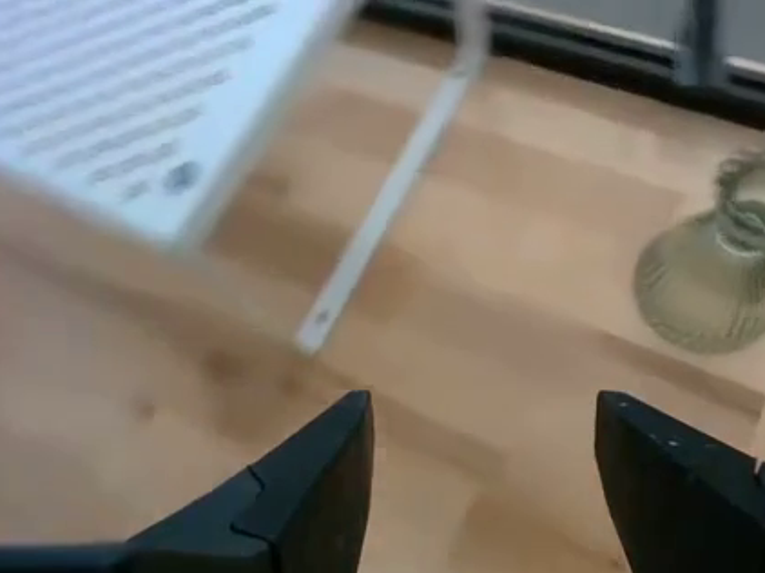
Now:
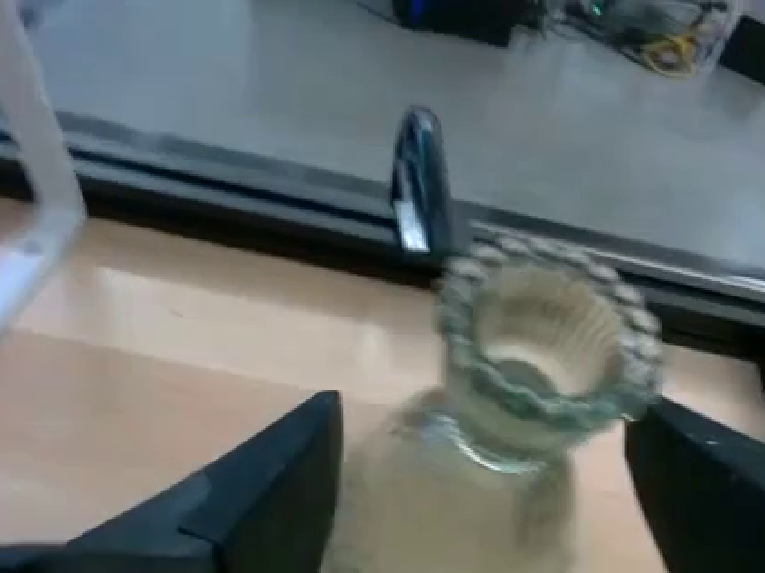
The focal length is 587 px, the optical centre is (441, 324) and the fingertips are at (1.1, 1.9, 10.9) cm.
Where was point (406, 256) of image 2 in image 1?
[681, 89]
